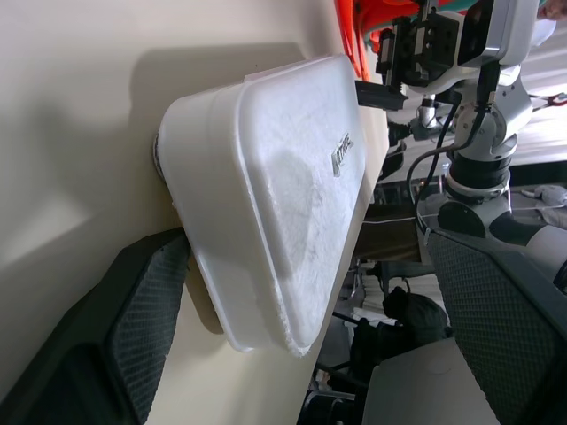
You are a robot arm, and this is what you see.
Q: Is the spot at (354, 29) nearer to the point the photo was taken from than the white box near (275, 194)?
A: No
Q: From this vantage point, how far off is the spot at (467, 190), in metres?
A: I'd say 0.403 metres.
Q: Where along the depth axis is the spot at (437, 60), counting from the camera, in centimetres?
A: 26.9 centimetres.
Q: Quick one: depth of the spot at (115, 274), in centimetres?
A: 6.7 centimetres.
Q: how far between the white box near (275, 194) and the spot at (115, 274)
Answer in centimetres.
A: Roughly 3.8 centimetres in a straight line.
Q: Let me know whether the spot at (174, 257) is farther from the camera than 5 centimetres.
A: Yes
